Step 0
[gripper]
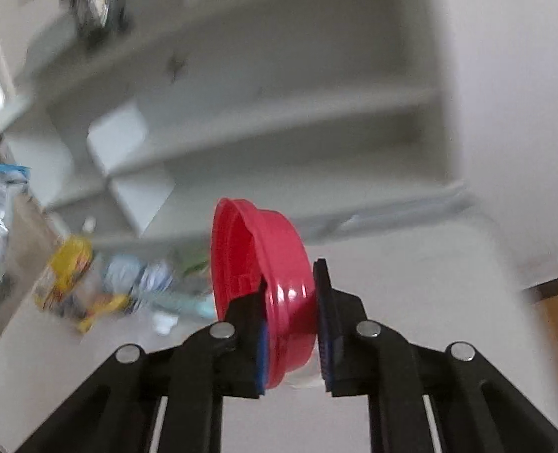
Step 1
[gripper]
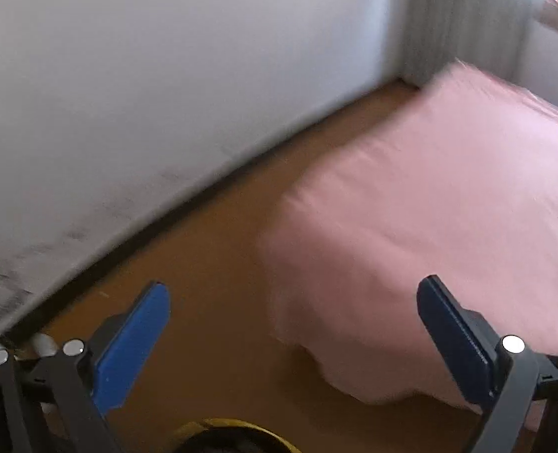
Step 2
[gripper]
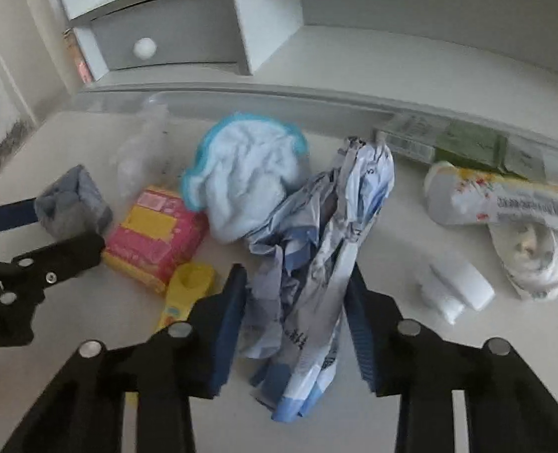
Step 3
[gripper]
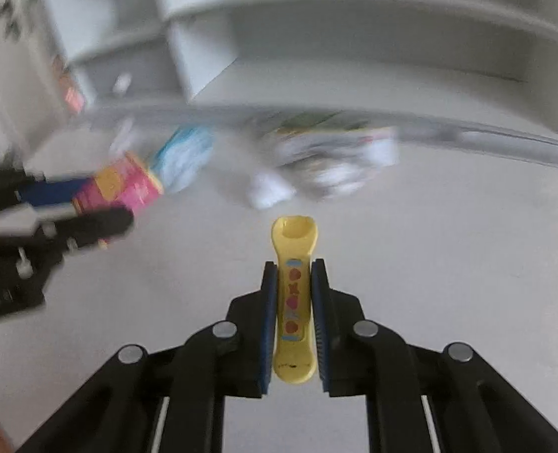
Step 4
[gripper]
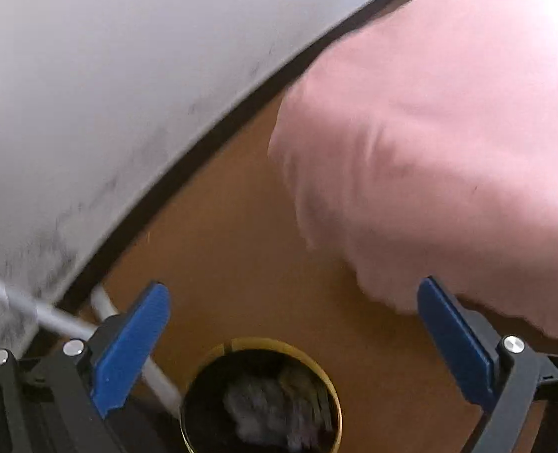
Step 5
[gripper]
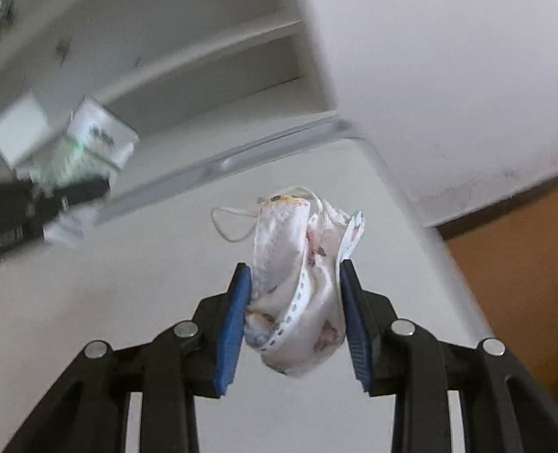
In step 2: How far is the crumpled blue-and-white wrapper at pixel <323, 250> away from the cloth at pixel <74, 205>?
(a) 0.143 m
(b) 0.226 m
(a) 0.143 m
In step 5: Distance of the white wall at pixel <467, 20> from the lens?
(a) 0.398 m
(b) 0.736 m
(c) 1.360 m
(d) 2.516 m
(a) 0.398 m
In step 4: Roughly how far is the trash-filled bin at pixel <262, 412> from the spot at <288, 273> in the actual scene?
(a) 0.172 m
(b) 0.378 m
(b) 0.378 m
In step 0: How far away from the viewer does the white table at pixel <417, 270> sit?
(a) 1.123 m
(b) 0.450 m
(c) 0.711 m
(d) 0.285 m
(d) 0.285 m
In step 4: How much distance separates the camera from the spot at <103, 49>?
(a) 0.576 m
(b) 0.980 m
(a) 0.576 m
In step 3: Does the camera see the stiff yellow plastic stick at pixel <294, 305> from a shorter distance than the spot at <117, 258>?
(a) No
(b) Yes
(b) Yes
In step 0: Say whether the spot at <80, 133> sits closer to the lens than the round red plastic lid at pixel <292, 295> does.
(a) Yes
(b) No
(b) No
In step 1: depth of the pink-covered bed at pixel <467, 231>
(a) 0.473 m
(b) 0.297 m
(a) 0.473 m
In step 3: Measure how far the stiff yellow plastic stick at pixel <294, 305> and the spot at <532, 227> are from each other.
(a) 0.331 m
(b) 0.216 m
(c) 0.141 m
(b) 0.216 m
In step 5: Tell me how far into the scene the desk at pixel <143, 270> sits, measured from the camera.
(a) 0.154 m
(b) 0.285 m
(b) 0.285 m
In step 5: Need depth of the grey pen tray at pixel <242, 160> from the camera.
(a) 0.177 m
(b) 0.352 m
(b) 0.352 m
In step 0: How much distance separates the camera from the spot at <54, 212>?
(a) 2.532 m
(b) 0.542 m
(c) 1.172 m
(b) 0.542 m
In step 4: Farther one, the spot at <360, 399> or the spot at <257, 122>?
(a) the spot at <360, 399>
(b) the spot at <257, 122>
(b) the spot at <257, 122>
